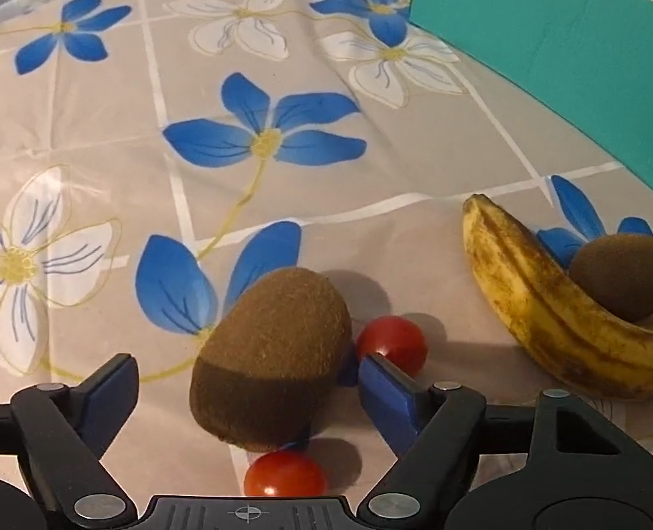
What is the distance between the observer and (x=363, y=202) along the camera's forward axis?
244 millimetres

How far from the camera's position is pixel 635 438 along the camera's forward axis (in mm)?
190

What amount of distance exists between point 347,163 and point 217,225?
76 millimetres

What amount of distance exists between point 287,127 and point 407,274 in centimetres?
10.8

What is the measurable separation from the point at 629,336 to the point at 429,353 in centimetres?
8.8

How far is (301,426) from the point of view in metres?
0.162

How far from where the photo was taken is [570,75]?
0.923 ft

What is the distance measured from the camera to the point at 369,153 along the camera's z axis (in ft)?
0.859

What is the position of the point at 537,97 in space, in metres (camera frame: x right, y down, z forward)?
(0.151, -0.112, 0.311)

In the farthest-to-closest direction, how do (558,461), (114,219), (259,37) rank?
(259,37)
(114,219)
(558,461)

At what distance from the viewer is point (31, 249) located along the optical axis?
0.208 m

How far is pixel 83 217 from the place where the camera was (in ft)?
0.726

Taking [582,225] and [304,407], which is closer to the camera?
[304,407]

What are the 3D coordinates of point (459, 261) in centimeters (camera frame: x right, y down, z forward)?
(6.3, -0.2, 23.2)

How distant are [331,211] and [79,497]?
19.2cm

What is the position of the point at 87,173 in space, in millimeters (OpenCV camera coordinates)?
(-123, -47, 235)

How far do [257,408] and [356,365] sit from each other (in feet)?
0.184

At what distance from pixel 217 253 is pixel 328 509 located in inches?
6.60

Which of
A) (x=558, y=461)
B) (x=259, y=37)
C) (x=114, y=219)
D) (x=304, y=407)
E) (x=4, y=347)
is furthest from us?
(x=259, y=37)

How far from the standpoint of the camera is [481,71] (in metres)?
0.322

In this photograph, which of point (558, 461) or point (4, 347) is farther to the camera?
point (4, 347)

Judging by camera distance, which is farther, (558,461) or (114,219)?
(114,219)

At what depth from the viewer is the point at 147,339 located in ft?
0.636
